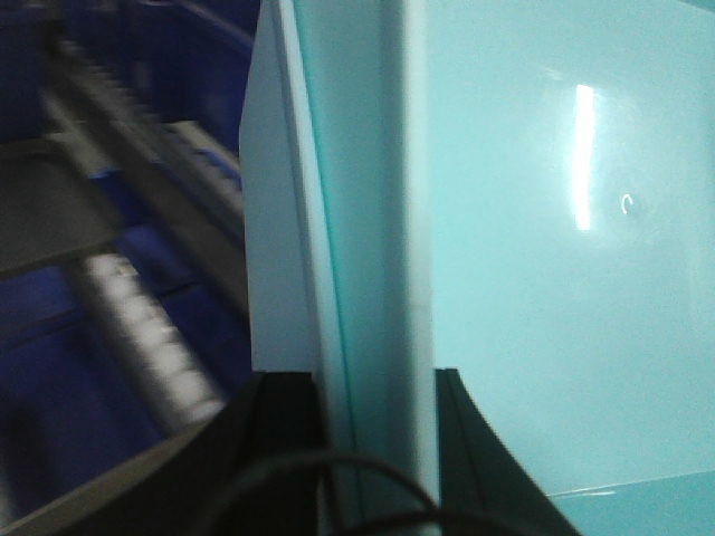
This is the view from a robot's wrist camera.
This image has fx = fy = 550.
**Question:** How much distance separates the camera from pixel (397,490)? Tell me briefly.
**Answer:** It's about 8.6 centimeters away.

**Question:** Tell me the distance from the viewpoint to pixel (551,518). Tell me briefly.
**Answer:** Approximately 6.6 centimeters.

**Question:** How far is pixel (156,514) from the bin near (536,223)? Tell me briefly.
**Answer:** The distance is about 18.0 centimeters.

**Question:** Let me know whether pixel (444,266) is farther from the camera than 40 centimeters. Answer yes or no.
**Answer:** no

**Question:** Need depth of the bin near (536,223) from the camera. Tell me briefly.
**Answer:** 21.2 centimeters, roughly.

